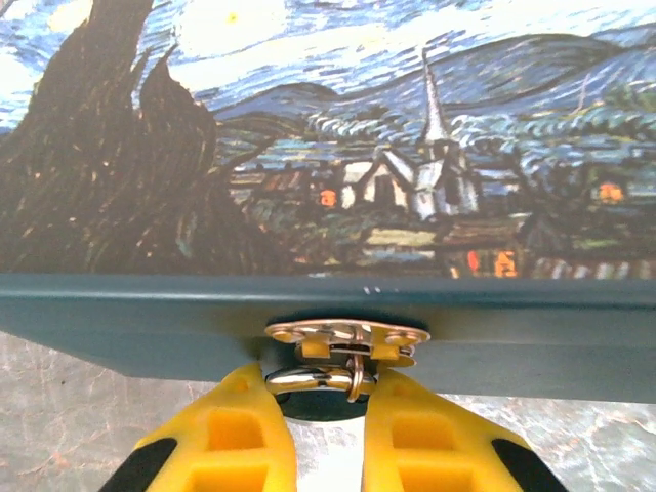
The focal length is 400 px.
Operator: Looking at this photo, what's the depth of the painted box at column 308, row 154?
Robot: 6.9 centimeters
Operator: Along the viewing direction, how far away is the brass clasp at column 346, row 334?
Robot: 6.7 centimeters
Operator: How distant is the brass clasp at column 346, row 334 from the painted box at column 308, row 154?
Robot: 3.1 centimeters
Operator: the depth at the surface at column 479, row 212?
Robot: 6.3 centimeters
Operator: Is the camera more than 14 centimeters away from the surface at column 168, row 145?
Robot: no
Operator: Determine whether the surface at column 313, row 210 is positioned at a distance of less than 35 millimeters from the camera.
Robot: no
